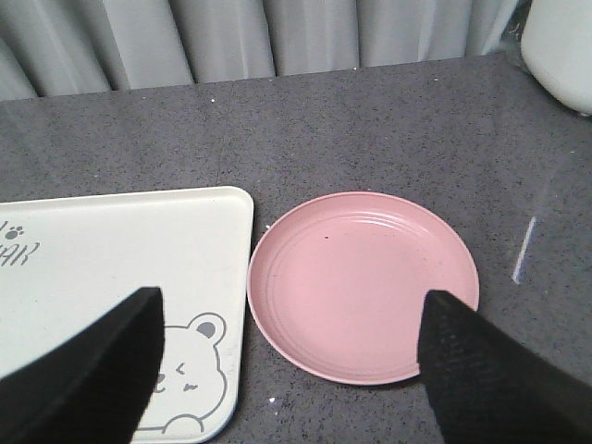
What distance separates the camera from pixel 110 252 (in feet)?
1.57

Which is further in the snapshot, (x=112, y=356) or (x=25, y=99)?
(x=25, y=99)

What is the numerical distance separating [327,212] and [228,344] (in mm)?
165

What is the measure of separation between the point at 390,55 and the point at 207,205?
1.266ft

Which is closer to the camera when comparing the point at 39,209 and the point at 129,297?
the point at 129,297

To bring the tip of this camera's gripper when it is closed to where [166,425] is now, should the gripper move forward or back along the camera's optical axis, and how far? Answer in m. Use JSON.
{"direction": "forward", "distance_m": 0.232}

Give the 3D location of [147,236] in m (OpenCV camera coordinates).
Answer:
(-0.158, 0.029, 0.489)

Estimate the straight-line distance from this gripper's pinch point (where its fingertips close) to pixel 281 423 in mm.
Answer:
265

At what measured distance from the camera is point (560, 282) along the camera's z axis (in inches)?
16.23

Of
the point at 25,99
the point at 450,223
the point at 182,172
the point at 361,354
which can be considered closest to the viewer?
the point at 361,354

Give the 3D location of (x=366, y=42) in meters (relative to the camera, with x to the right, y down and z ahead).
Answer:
(0.105, -0.251, 0.690)

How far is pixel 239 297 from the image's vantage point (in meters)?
0.42

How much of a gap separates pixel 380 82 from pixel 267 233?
1.122 ft

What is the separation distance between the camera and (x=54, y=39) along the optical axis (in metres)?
0.66

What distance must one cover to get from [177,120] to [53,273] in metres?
0.28

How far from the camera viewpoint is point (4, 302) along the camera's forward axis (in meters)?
0.45

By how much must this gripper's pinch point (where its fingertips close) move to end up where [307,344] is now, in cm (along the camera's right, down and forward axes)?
(0.9, 8.3, 26.2)

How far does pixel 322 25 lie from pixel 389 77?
4.86 inches

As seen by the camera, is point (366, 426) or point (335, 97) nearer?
point (366, 426)

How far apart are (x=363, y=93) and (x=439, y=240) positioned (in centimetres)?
29.7

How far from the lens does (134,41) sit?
66.5 cm

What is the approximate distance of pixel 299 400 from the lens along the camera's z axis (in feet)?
1.18

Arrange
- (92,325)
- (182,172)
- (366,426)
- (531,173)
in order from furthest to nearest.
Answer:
(182,172) → (531,173) → (366,426) → (92,325)

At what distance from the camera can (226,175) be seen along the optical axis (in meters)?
0.56

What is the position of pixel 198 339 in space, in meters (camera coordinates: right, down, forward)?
(-0.085, 0.114, 0.400)

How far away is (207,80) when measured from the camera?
2.365 feet

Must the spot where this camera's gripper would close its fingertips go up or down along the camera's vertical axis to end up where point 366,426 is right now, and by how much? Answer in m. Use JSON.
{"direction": "down", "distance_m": 0.131}
